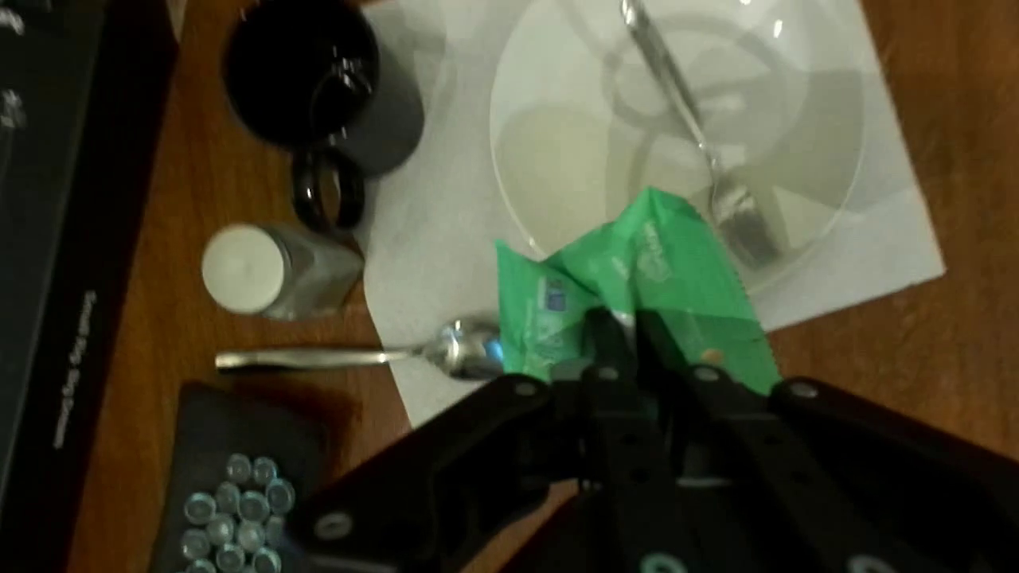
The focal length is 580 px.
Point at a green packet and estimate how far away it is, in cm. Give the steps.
Pixel: (649, 263)
Edges: (498, 278), (744, 292)
Size in the image = sqrt((744 - 498)**2 + (292 - 278)**2) = 246 px
Physical size ~ 7.3 cm
Depth = focal length * physical size / size in the image = 580 * 7.3 / 246 = 17.2 cm
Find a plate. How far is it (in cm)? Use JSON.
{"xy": [592, 142], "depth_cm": 37.2}
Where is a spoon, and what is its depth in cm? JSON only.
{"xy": [462, 351], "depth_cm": 36.6}
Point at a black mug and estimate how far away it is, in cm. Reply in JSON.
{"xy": [323, 94], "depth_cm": 37.9}
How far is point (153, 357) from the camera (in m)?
0.41
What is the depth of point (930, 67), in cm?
36.0
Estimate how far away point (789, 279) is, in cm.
36.7
